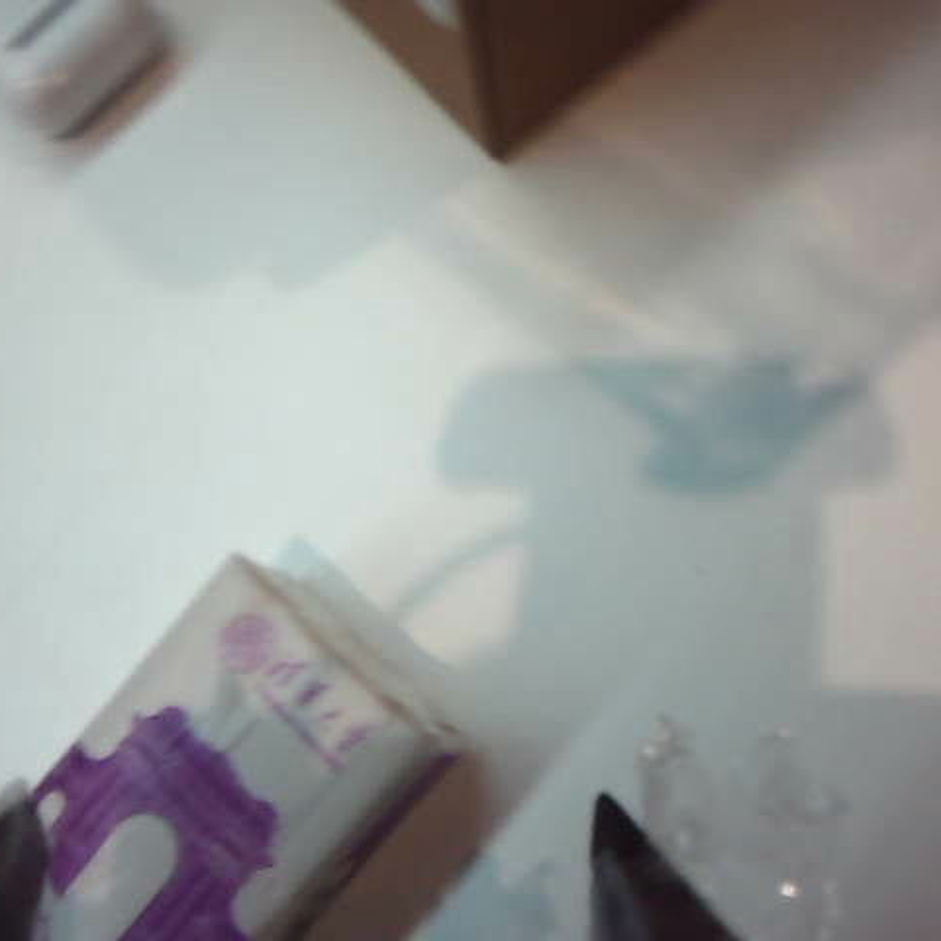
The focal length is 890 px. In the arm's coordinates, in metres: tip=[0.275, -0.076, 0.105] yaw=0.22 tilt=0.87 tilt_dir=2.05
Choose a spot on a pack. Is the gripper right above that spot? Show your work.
Pack: at (247, 775)
Where the gripper would land: (469, 807)
Offset right in the image ≈ -0.029 m
Offset up in the image ≈ 0.005 m
Image right, in the arm's axes = (cos(yaw), sin(yaw)) = (cos(0.22), sin(0.22)) = (0.976, 0.218)
Image up, in the arm's axes = (-sin(yaw), cos(yaw)) = (-0.218, 0.976)
Move = offset right × image right + offset up × image up = -0.029 × (0.976, 0.218) + 0.005 × (-0.218, 0.976) = (-0.029, -0.001) m
Target = tip + move = (0.275, -0.076) + (-0.029, -0.001) = (0.246, -0.077) m
Distance to move = √((-0.029)² + (-0.001)²) = 0.029 m
Lined up (within 0.02 m)? 0.029 ≥ 0.02, so no
